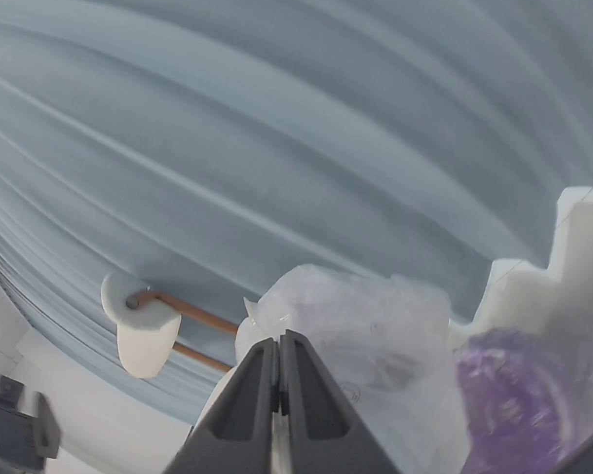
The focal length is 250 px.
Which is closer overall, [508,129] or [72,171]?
[508,129]

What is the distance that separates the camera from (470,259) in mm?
471

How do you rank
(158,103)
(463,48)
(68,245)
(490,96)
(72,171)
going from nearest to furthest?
(463,48) → (490,96) → (158,103) → (72,171) → (68,245)

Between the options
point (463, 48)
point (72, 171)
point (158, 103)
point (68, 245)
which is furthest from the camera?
point (68, 245)

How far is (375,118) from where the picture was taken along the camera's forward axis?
0.911 ft

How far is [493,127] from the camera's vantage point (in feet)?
1.052

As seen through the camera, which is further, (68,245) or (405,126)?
(68,245)

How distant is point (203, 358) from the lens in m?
0.743

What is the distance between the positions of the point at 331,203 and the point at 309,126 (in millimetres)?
130

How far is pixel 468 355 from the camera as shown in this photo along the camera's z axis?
10.28 inches

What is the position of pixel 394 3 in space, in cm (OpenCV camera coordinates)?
(13.0, -28.9, 22.8)

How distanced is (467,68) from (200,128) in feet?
1.399

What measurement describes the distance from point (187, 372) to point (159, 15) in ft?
4.330

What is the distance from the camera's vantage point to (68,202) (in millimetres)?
548

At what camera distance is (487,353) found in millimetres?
241

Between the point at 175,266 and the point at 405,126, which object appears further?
the point at 175,266

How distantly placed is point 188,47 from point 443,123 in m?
0.368

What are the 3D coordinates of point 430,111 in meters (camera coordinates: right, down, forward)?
(0.187, -0.168, 0.300)

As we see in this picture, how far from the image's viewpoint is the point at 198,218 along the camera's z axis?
50.3cm

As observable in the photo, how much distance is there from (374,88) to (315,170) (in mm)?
166

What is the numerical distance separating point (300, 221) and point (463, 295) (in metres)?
0.379

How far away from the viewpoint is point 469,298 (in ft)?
1.570

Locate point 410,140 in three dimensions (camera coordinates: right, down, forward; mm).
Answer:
(144, -118, 287)
